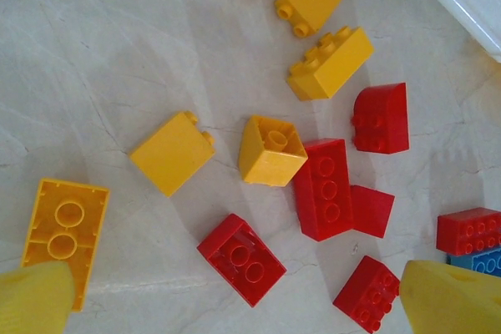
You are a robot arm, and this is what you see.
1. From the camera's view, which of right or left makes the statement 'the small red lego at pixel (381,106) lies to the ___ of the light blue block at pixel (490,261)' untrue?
right
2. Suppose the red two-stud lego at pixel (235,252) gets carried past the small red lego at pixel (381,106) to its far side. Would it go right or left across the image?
right
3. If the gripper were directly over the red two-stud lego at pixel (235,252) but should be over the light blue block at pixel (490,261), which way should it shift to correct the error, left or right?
right
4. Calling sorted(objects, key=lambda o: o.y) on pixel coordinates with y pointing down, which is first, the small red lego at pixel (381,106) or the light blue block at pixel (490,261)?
the small red lego
